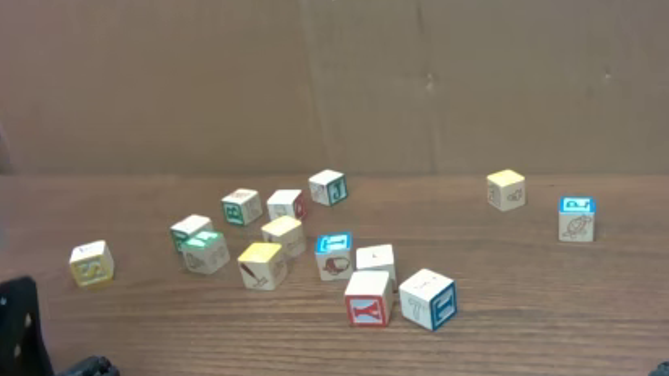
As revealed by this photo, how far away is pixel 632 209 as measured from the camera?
0.481m

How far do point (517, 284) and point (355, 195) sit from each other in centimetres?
26.0

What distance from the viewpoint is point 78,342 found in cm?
45.7

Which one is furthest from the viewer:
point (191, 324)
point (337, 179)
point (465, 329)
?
point (337, 179)

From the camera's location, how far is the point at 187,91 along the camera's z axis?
0.759 meters

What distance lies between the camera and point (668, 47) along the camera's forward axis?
0.488m

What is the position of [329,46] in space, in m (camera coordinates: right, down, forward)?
(-0.004, -0.169, 0.633)

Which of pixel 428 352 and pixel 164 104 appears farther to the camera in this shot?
pixel 164 104

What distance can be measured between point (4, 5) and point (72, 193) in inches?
12.02

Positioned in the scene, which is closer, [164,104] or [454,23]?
[454,23]

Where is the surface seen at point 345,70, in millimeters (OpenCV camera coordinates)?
(16, -141, 638)

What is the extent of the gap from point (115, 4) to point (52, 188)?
297 millimetres

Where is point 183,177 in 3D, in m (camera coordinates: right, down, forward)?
(-0.214, -0.015, 0.789)

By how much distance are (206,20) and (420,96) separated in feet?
0.965

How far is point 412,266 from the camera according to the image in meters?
0.465

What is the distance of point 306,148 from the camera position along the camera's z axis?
2.335 ft

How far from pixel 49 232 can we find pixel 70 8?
32.6 cm

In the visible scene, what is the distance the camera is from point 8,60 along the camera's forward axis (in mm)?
899

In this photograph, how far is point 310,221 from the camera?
58.5cm

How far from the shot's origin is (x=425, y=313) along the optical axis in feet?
1.238

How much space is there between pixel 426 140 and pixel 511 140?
10.1 centimetres

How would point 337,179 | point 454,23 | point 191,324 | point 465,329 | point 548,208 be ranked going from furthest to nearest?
1. point 337,179
2. point 454,23
3. point 548,208
4. point 191,324
5. point 465,329

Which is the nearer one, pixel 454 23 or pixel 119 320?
pixel 119 320
